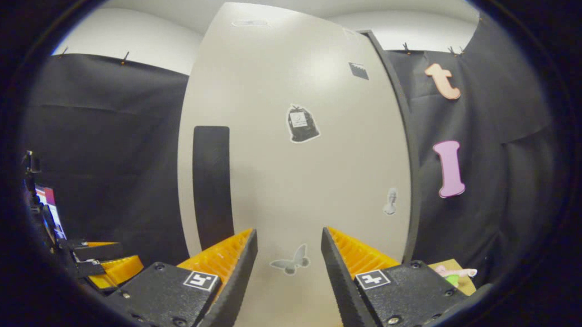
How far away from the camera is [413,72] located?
74.7cm

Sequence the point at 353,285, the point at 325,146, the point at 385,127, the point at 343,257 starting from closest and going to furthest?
1. the point at 353,285
2. the point at 343,257
3. the point at 325,146
4. the point at 385,127

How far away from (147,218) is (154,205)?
11.2 cm

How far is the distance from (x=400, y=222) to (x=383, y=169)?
12.6 centimetres

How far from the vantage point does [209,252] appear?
0.099 meters

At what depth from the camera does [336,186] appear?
232mm

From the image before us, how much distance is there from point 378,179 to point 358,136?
0.277 feet

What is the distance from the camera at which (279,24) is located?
238 millimetres

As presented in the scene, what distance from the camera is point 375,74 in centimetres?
30.5

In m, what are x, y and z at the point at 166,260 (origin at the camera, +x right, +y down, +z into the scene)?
(-0.728, 0.664, 0.724)

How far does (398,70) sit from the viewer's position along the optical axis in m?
0.786

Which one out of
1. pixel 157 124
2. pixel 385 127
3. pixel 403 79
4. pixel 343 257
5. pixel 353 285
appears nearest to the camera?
pixel 353 285

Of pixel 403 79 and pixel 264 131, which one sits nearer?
pixel 264 131

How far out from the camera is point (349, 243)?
11.3 centimetres

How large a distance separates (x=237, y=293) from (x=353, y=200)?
20.7 cm

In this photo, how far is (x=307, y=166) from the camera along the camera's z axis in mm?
219

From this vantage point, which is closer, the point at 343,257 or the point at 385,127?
the point at 343,257

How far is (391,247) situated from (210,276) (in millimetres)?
328

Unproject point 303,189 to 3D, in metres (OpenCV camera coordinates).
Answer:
(0.015, 0.036, 0.214)

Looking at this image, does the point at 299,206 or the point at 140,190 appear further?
the point at 140,190

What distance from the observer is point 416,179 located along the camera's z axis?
11.31 inches

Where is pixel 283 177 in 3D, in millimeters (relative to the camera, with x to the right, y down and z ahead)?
(-9, 18, 206)

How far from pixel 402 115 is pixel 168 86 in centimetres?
123.1
